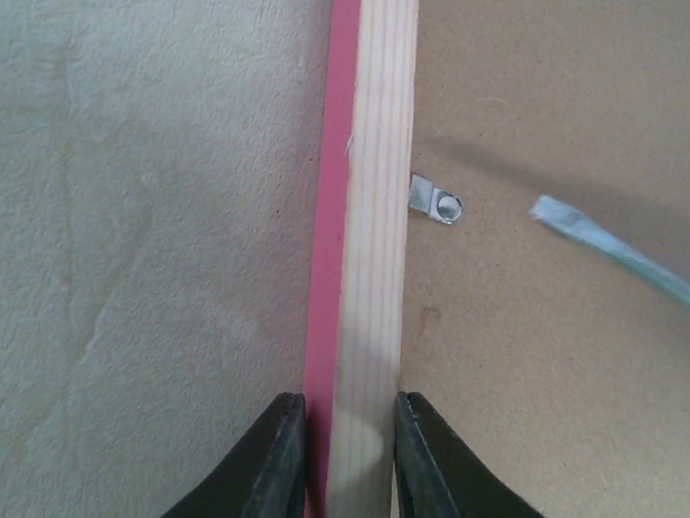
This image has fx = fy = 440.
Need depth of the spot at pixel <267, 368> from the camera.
Around 97 millimetres.
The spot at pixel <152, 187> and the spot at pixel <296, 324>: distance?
Around 43 millimetres.
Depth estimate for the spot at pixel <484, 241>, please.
Around 109 millimetres.
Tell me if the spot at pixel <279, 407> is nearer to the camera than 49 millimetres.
No.
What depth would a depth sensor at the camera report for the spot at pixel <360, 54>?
Around 89 millimetres.
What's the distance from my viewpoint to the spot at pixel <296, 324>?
Around 101 millimetres.
